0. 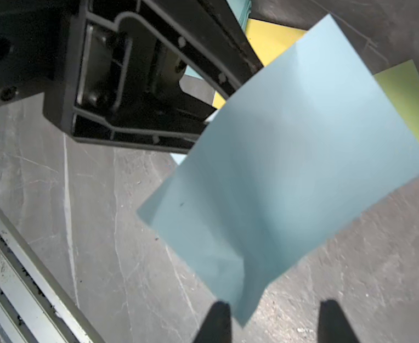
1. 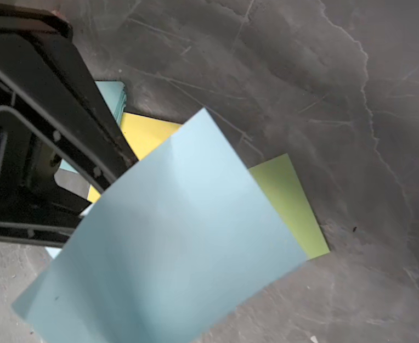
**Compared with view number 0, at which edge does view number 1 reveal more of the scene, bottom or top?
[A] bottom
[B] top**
B

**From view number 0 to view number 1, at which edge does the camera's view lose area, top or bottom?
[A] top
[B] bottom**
B

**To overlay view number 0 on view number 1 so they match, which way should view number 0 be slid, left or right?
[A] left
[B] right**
A

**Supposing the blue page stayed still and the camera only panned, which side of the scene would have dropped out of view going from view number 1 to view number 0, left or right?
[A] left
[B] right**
B

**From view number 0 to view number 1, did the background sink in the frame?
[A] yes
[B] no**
A

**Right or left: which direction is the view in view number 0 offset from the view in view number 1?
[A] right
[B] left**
B

